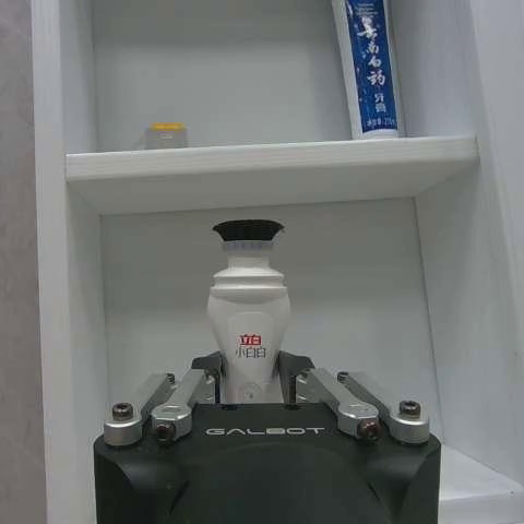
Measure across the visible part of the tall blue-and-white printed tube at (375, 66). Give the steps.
Actual span ≈ 3.8 cm
Opposite edges: (342, 71), (394, 64)
Apparent span = sqrt((394 - 342)^2 + (71 - 64)^2) = 52 px
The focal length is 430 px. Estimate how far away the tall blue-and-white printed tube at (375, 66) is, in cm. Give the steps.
Distance = focal length * actual span / apparent span = 430 * 3.8 / 52 = 31.4 cm
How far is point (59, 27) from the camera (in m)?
0.265
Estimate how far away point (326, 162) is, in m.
0.270
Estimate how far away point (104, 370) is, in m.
0.323
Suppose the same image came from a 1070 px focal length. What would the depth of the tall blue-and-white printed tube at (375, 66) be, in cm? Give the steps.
Distance = focal length * actual span / apparent span = 1070 * 3.8 / 52 = 78.2 cm
